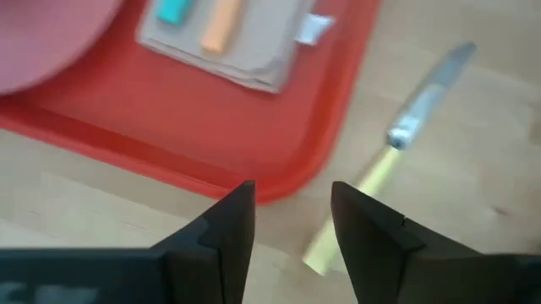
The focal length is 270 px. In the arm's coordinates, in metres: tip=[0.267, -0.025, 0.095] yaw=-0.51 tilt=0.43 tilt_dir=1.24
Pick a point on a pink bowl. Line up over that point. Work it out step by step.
Pink bowl: at (51, 29)
Where the gripper would land: (294, 185)
Error right in the picture ≈ -0.204 m
Error up in the picture ≈ 0.129 m
Picture right, in the arm's axes = (cos(yaw), sin(yaw)) = (cos(-0.51), sin(-0.51)) = (0.873, -0.488)
Picture up, in the arm's axes = (-sin(yaw), cos(yaw)) = (0.488, 0.873)
Move = error right · picture right + error up · picture up = -0.204 · (0.873, -0.488) + 0.129 · (0.488, 0.873) = (-0.115, 0.212) m
New position = tip + move = (0.267, -0.025) + (-0.115, 0.212) = (0.152, 0.187) m
Distance to move = √((-0.115)² + 0.212²) = 0.241 m
Lined up already (within 0.02 m)? 0.241 ≥ 0.02, so no
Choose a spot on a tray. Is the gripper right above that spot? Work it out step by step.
Tray: at (132, 109)
Where the gripper would land: (294, 185)
Error right in the picture ≈ -0.133 m
Error up in the picture ≈ 0.060 m
Picture right, in the arm's axes = (cos(yaw), sin(yaw)) = (cos(-0.51), sin(-0.51)) = (0.873, -0.488)
Picture up, in the arm's axes = (-sin(yaw), cos(yaw)) = (0.488, 0.873)
Move = error right · picture right + error up · picture up = -0.133 · (0.873, -0.488) + 0.060 · (0.488, 0.873) = (-0.087, 0.117) m
New position = tip + move = (0.267, -0.025) + (-0.087, 0.117) = (0.180, 0.092) m
Distance to move = √((-0.087)² + 0.117²) = 0.146 m
Lined up (within 0.02 m)? 0.146 ≥ 0.02, so no
